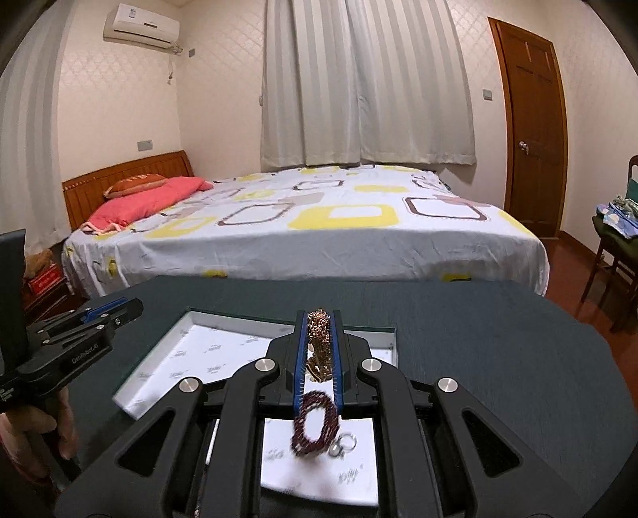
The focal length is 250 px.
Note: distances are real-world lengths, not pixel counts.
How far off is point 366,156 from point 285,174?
0.61 m

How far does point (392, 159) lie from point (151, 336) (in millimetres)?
1744

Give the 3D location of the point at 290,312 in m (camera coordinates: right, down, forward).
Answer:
(-0.049, 0.096, 0.411)

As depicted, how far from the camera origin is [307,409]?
22.2 centimetres

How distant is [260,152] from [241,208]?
1233 mm

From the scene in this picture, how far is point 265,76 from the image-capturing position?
1.51 m

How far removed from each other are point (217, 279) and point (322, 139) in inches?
57.71

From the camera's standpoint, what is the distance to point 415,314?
0.36 m

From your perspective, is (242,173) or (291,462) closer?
(291,462)

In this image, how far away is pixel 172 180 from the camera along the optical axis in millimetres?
1411

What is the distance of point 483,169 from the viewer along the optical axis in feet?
5.08

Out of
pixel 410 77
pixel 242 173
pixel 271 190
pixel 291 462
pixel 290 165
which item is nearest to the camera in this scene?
pixel 291 462

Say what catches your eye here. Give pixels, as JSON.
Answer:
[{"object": "small silver ring", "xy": [343, 443]}, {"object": "gold chain", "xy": [319, 347]}, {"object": "dark red bead bracelet", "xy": [315, 424]}]

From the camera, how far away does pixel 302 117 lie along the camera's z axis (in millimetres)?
1630

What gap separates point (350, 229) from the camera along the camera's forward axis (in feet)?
1.64

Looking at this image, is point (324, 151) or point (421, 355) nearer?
point (421, 355)

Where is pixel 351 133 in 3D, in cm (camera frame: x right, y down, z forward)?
(23.6, -88.2, 159.3)

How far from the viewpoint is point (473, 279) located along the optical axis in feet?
1.46
